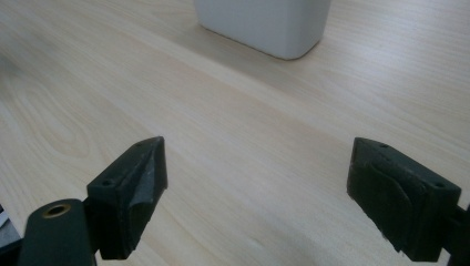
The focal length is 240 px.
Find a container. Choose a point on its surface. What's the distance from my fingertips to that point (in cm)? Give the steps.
Where the fingertips would meet: pixel (253, 146), depth ~ 11.2 cm
Container: pixel (278, 26), depth ~ 21.0 cm
Ahead = object depth - fingertip depth = 21.0 - 11.2 = 9.8 cm
Right of the fingertips ~ 3.0 cm
Down from the fingertips ~ -10.0 cm
Total distance = sqrt(ahead**2 + right**2 + down**2) = sqrt(9.8**2 + 3.0**2 + (-10.0)**2) = 14.3 cm
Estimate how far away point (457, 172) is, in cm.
15.8
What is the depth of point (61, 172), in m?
0.186
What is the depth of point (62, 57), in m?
0.279
